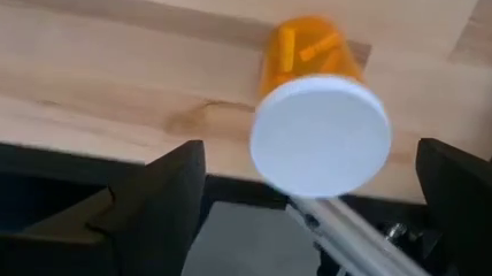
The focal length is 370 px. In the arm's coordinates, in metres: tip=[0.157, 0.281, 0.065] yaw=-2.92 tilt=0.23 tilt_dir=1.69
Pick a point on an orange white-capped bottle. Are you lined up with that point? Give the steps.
Orange white-capped bottle: pixel (321, 135)
Spot straight below the gripper: (317, 137)
Gap right in the image ≈ 0.002 m
Gap up in the image ≈ 0.001 m
Image right, in the arm's axes = (cos(yaw), sin(yaw)) = (cos(-2.92), sin(-2.92)) = (-0.976, -0.220)
Image up, in the arm's axes = (-sin(yaw), cos(yaw)) = (0.220, -0.976)
Move = gap right · image right + gap up · image up = 0.002 · (-0.976, -0.220) + 0.001 · (0.220, -0.976) = (-0.002, -0.001) m
Goal = tip + move = (0.157, 0.281) + (-0.002, -0.001) = (0.155, 0.280) m
Length of the move = √((-0.002)² + (-0.001)²) = 0.002 m
Lined up (within 0.02 m)? 0.002 < 0.02, so yes
